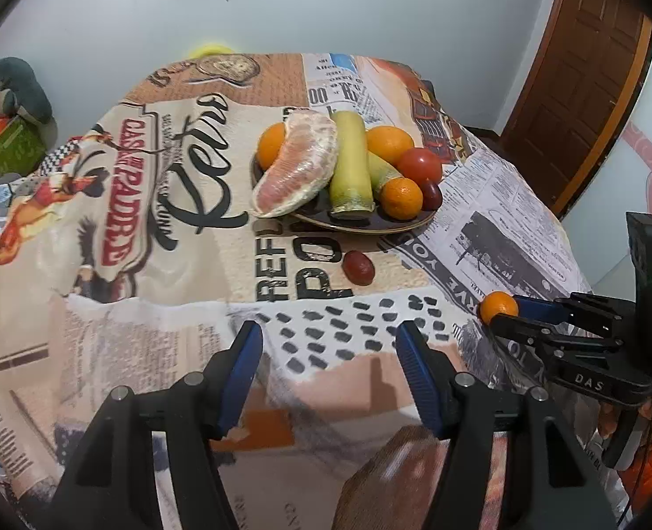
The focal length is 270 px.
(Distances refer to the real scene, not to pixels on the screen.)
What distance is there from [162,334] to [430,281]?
206 mm

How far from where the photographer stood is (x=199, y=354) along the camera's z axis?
0.509 feet

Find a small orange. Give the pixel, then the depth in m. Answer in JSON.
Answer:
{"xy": [498, 306], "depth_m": 0.181}

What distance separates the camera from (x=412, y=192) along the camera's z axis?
0.215 meters

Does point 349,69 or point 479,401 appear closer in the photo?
point 479,401

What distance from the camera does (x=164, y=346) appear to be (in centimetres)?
15.2

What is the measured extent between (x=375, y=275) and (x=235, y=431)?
150 millimetres

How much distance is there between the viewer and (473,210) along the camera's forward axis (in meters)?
0.282

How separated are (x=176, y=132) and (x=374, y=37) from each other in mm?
1288

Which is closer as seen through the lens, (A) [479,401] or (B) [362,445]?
(A) [479,401]

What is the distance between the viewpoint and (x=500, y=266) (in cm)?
23.7

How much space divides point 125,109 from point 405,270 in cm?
44.1

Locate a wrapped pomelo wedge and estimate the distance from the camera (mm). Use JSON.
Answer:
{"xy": [295, 164], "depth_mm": 192}

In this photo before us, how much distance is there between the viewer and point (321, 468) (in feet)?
0.391

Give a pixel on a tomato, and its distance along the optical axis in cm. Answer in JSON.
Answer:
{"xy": [419, 165], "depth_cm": 23.5}

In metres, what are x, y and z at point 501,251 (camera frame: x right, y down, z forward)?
(0.192, -0.014, 0.250)

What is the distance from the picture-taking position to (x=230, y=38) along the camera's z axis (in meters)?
0.824

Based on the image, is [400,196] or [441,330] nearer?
[441,330]

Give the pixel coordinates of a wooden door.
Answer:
(585, 83)

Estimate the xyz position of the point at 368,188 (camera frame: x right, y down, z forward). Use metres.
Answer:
(0.034, -0.062, 0.209)

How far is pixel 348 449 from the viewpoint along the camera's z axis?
0.127 meters

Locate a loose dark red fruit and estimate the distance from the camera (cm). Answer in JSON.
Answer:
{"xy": [357, 266], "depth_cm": 19.9}

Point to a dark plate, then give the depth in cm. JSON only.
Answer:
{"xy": [391, 226], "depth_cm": 21.7}
